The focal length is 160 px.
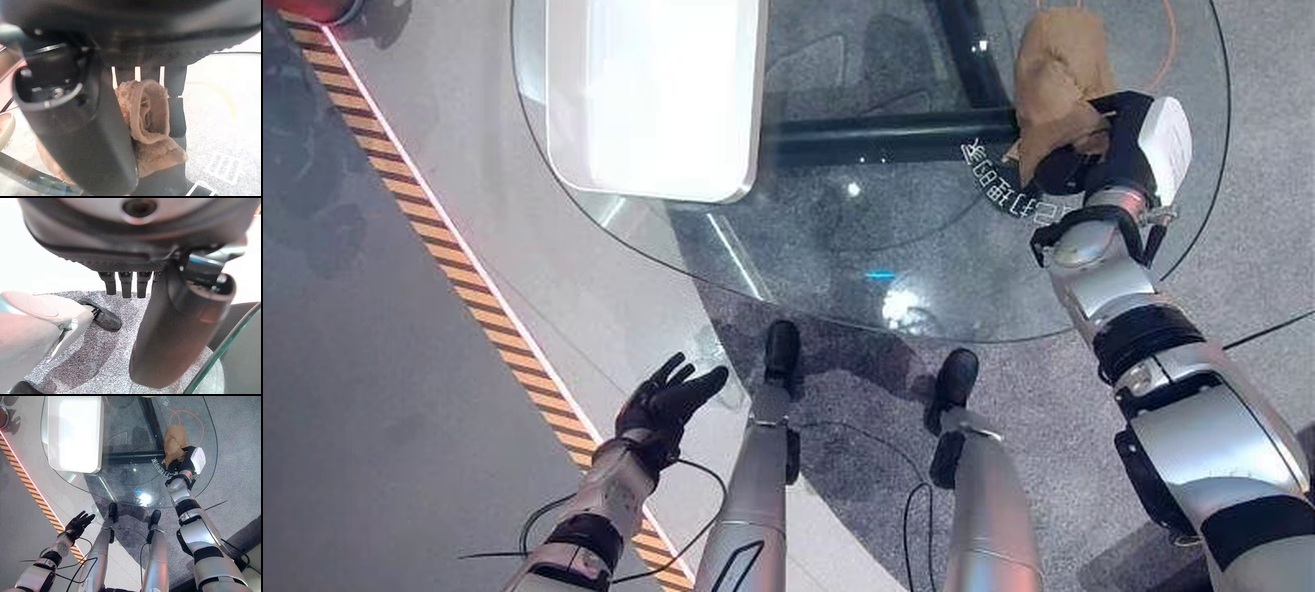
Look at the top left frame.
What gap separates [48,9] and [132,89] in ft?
0.16

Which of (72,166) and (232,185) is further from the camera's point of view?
(232,185)

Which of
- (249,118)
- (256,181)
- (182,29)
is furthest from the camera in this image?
(249,118)

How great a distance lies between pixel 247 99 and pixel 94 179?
7.88 inches

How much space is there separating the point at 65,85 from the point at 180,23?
4.2 cm

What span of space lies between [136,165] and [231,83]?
181mm

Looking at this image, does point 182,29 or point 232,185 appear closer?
point 182,29

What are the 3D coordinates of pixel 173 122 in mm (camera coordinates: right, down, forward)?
(33, 18, 117)

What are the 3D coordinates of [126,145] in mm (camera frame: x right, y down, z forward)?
(-2, 23, 76)

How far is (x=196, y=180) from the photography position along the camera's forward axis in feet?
0.47

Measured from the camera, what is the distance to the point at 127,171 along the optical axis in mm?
77

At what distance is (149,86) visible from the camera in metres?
0.09

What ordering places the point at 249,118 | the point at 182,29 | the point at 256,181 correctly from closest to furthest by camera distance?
the point at 182,29 → the point at 256,181 → the point at 249,118

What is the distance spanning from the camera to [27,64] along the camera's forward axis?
0.06 meters

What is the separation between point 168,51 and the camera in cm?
6.3

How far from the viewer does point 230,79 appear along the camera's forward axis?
8.00 inches

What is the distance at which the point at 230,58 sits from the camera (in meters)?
0.20

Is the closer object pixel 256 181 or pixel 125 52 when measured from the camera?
pixel 125 52

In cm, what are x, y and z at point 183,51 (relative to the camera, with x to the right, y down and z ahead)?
(2.1, -1.8, 6.3)

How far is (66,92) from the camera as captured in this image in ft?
0.17

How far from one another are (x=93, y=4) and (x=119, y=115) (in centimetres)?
4.2

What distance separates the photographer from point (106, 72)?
64mm
